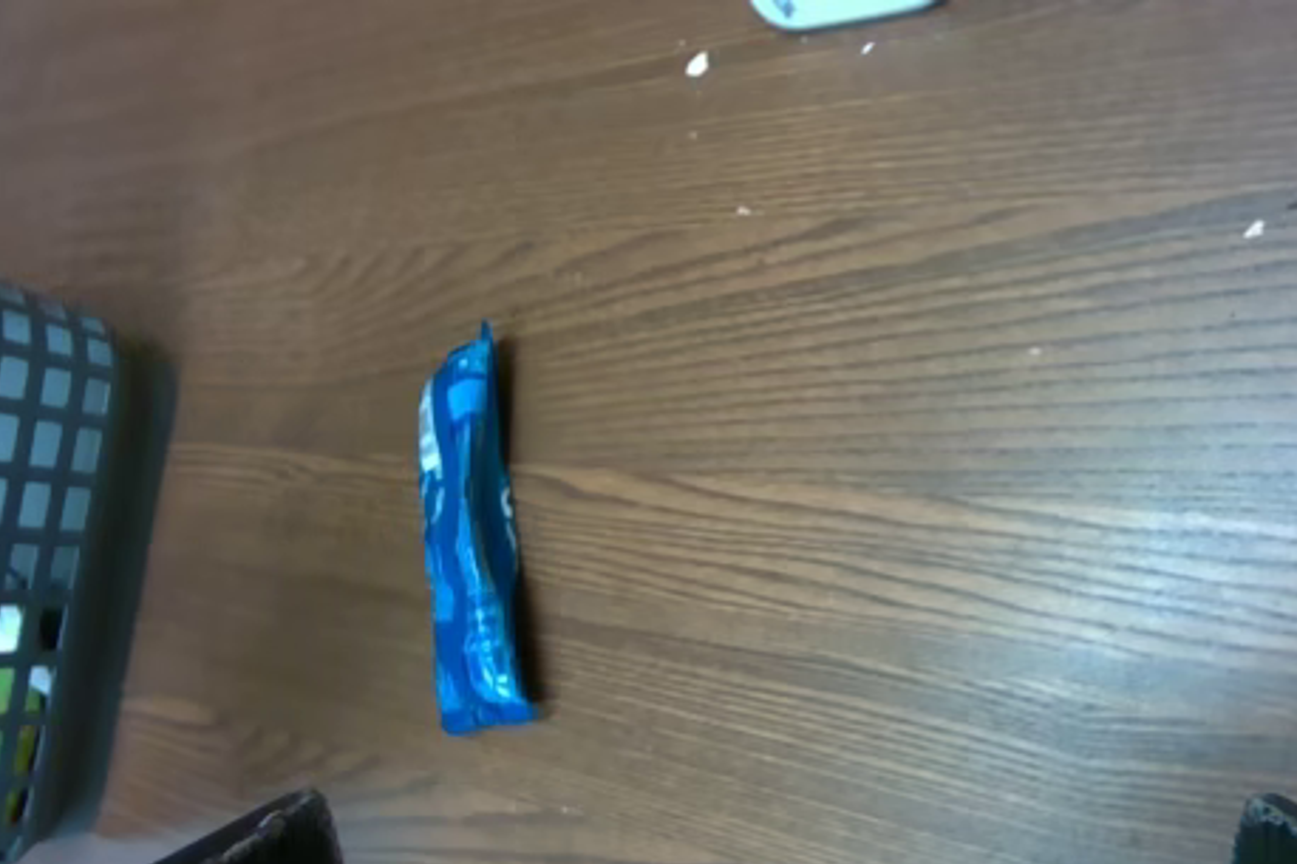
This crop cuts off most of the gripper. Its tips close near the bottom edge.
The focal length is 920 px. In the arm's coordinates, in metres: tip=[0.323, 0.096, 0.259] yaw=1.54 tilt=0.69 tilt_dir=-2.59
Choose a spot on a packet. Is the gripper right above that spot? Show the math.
Packet: at (471, 539)
Going straight down, the gripper lands at: (1088, 691)
Error right in the image ≈ -0.272 m
Error up in the image ≈ 0.064 m
Image right, in the arm's axes = (cos(yaw), sin(yaw)) = (cos(1.54), sin(1.54)) = (0.031, 1.000)
Image up, in the arm's axes = (-sin(yaw), cos(yaw)) = (-1.000, 0.031)
Move = error right × image right + error up × image up = -0.272 × (0.031, 1.000) + 0.064 × (-1.000, 0.031) = (-0.072, -0.270) m
Target = tip + move = (0.323, 0.096) + (-0.072, -0.270) = (0.251, -0.174) m
Distance to move = √((-0.072)² + (-0.270)²) = 0.279 m
Lined up (within 0.02 m)? 0.279 ≥ 0.02, so no
